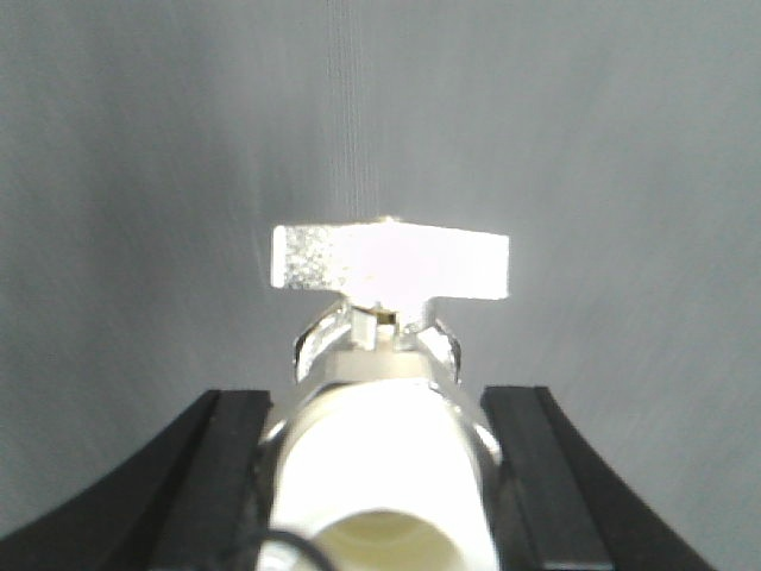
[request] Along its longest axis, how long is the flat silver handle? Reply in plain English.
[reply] 4.9 centimetres or so.
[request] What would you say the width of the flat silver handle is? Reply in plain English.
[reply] Looks like 1.8 centimetres.
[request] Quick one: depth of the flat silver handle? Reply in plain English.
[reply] The camera is 11.5 centimetres from the flat silver handle.
